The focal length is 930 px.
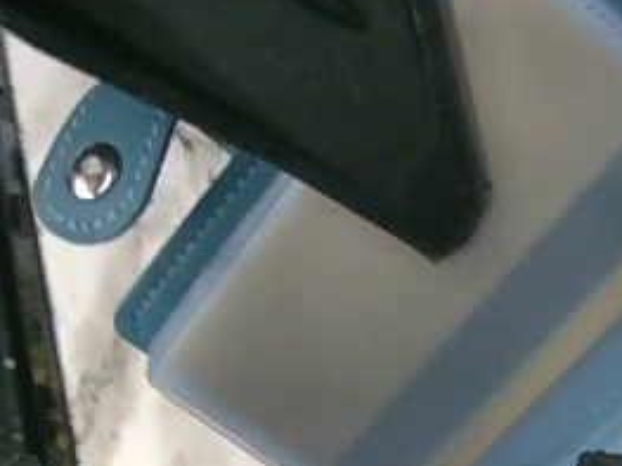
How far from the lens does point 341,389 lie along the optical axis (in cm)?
15.8

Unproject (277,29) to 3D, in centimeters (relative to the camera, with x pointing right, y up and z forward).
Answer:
(-0.4, 2.7, 13.0)

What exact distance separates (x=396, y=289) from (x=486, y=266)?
0.01 meters

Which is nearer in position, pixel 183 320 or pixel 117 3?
pixel 117 3

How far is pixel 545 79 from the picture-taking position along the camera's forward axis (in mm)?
139

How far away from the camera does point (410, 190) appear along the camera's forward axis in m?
0.14

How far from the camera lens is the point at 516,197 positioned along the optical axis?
14.4 cm

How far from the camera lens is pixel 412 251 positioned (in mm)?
149

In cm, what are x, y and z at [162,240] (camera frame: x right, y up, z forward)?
(-4.3, -0.3, 27.1)

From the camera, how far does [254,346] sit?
158mm

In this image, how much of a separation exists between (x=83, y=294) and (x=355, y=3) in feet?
0.60

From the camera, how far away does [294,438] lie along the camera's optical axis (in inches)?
6.37

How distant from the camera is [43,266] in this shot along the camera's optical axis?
0.31 meters

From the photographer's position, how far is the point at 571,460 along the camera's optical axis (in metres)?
0.16

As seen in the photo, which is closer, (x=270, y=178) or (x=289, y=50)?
(x=289, y=50)

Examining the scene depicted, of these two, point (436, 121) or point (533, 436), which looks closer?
point (436, 121)

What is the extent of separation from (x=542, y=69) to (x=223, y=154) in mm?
135

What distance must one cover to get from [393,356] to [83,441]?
15.5cm

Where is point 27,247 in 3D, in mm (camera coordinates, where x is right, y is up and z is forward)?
(-96, -5, 321)
